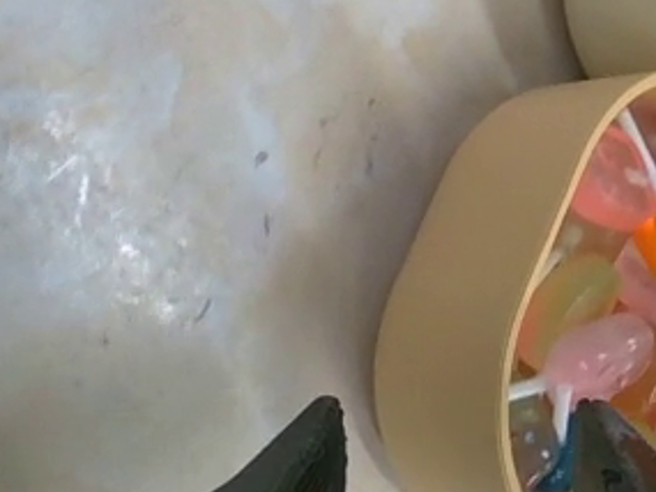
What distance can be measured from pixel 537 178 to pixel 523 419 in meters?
0.043

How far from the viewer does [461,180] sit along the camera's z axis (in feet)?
0.629

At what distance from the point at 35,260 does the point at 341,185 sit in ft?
0.195

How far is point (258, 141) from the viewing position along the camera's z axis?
0.184m

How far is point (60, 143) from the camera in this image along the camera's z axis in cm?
16.4

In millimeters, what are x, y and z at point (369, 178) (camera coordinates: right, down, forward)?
(9, -13, 198)

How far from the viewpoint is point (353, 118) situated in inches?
7.70

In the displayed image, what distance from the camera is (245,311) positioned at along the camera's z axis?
183mm

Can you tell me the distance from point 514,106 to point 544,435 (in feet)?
0.216

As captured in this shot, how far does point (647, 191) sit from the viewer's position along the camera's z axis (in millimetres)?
186

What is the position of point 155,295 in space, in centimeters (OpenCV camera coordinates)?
(-2.8, 0.9, 17.3)

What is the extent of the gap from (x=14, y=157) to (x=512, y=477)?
9.4cm

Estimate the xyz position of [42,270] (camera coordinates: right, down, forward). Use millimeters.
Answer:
(-44, 4, 163)

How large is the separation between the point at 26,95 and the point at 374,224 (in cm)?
6.9

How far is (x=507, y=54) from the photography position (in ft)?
0.716

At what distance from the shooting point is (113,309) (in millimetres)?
170

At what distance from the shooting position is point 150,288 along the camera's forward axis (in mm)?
173

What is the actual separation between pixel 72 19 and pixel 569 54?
0.381 ft
